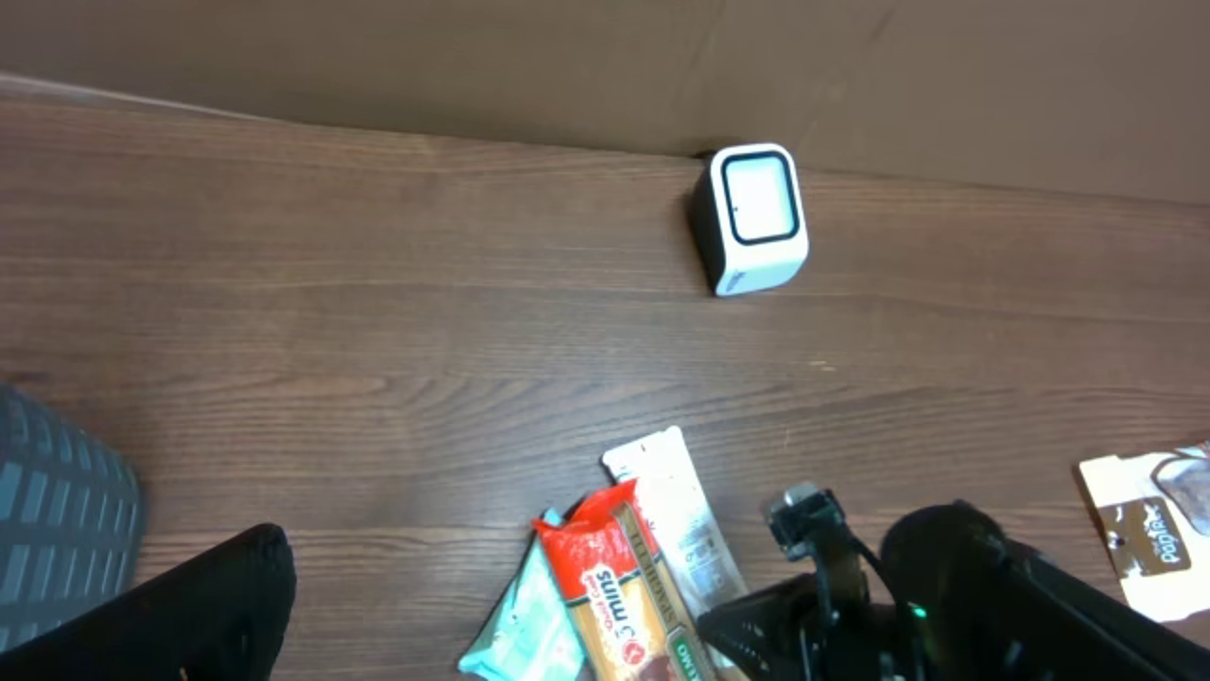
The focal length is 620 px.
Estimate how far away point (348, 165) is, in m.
0.59
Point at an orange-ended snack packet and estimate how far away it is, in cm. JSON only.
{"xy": [628, 611], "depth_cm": 45.1}
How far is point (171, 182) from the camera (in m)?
0.55
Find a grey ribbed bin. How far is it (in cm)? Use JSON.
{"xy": [72, 523], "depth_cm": 35.7}
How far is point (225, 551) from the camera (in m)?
0.08
